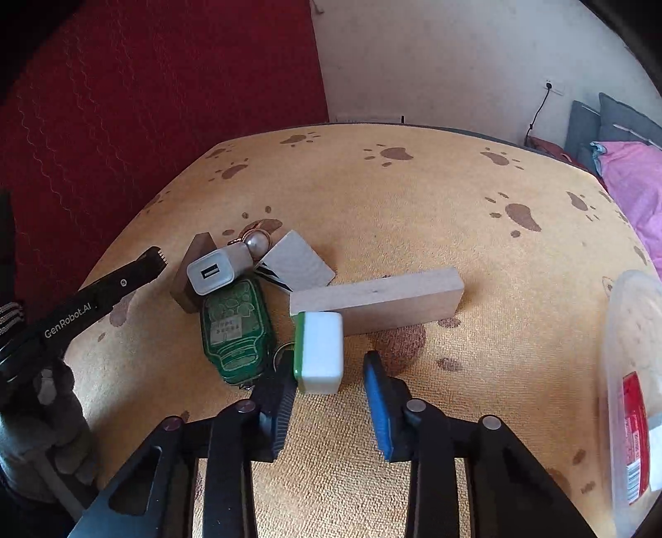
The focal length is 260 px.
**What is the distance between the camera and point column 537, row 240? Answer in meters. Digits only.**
0.166

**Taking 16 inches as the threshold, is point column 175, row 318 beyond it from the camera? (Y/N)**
N

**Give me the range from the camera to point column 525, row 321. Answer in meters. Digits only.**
0.128

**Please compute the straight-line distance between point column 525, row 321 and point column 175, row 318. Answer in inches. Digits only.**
9.7

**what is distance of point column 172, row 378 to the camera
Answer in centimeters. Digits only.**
13.8

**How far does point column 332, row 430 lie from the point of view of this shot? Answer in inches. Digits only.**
4.4

